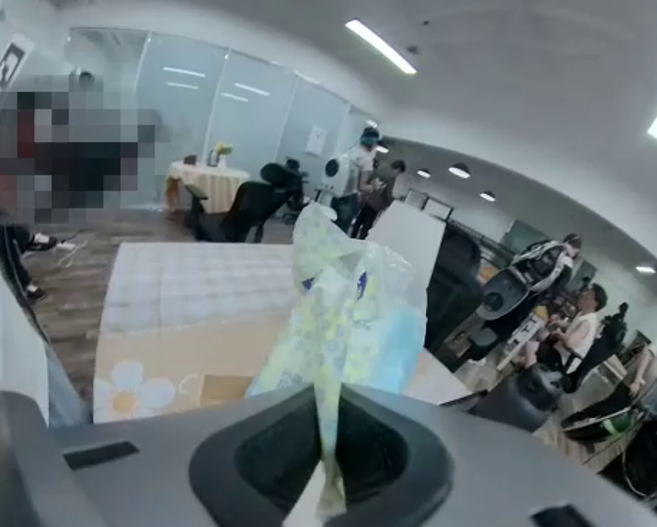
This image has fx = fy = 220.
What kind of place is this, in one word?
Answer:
Office
For the spot at (161, 234) and the spot at (299, 88), which is farther from the camera? Use a full sentence.
Answer:
Measured from the camera, the farther of the spot at (161, 234) and the spot at (299, 88) is the spot at (299, 88).
How long would a straight line from the spot at (238, 99) to the spot at (162, 280) be? Use a full sentence.
Answer:
The segment joining the spot at (238, 99) and the spot at (162, 280) has a length of 3.29 m.
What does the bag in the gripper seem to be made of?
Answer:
It seems to be made of thin, translucent plastic.
What's the front-to-back distance from the point seen at (188, 389) to the spot at (476, 137), relative to the camera? Use a full sentence.
Answer:
With the point seen at (188, 389) set to zero depth, the spot at (476, 137) sits at 2.51 m.
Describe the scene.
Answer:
A wide-angle view shows a busy indoor room with glass partitions, office chairs and several people standing or sitting in the background. In front, a dark gripper holds a thin, pale patterned bag over a table with a light cover. Part of the left side is pixelated.
How far do you reckon the spot at (476, 137) is from the point seen at (188, 389)? Use a full sentence.
Answer:
The straight-line distance between the spot at (476, 137) and the point seen at (188, 389) is 4.27 m.
